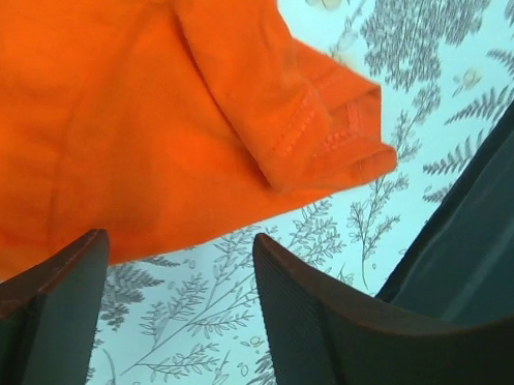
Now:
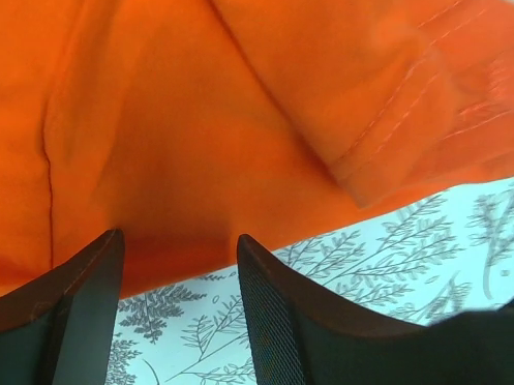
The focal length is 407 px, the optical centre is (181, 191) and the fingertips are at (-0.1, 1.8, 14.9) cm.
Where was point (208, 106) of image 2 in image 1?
[182, 120]
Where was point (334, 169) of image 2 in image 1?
[262, 163]
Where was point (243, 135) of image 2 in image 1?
[203, 143]
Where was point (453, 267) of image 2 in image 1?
[340, 260]
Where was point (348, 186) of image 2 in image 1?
[271, 175]
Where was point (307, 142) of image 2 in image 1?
[246, 148]
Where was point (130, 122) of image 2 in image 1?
[129, 127]
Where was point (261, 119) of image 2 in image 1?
[215, 133]
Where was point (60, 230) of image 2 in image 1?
[59, 210]
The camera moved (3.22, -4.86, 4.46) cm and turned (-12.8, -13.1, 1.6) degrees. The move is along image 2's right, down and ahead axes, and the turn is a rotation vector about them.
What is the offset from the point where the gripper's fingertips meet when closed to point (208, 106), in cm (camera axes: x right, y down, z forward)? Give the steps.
Match in image 1: (182, 120)
Lens distortion: small
Corrected for the turn = (182, 120) rotated by (12.8, 13.1, -1.6) degrees = (277, 16)
Disparity in y = 16 − 106 = -90 px
Pixels from centre = 16 − 191 = -175 px
Depth = (focal length × move down − pixels from centre × move ahead) / disparity = (407 × (-4.86) − (-175) × 4.46) / (-90) = (-1978.02 − (-780.5)) / (-90) = -1197.52 / (-90) = 13.3 cm
Right of the camera = (x − centre x) × depth / focal length = (208 − 181) × 13.3 / 407 = 0.9 cm
Down from the camera = (y − centre y) × depth / focal length = (106 − 191) × 13.3 / 407 = -2.8 cm
Offset = (right, down, depth) − fingertips = (0.9, -2.8, 13.3) − (-0.1, 1.8, 14.9) = (1.0, -4.6, -1.6) cm
Is that point where the fingertips would close? no
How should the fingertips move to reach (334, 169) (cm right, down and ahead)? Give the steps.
Match in image 1: (262, 163)
Lens distortion: small
Corrected for the turn = (262, 163) rotated by (12.8, 13.1, -1.6) degrees = (370, 58)
Disparity in y = 58 − 169 = -111 px
Pixels from centre = 58 − 191 = -133 px
Depth = (focal length × move down − pixels from centre × move ahead) / disparity = (407 × (-4.86) − (-133) × 4.46) / (-111) = (-1978.02 − (-593.18)) / (-111) = -1384.84 / (-111) = 12.5 cm
Right of the camera = (x − centre x) × depth / focal length = (334 − 181) × 12.5 / 407 = 4.7 cm
Down from the camera = (y − centre y) × depth / focal length = (169 − 191) × 12.5 / 407 = -0.7 cm
Offset = (right, down, depth) − fingertips = (4.7, -0.7, 12.5) − (-0.1, 1.8, 14.9) = (4.8, -2.5, -2.4) cm
Is that point where the fingertips would close? no
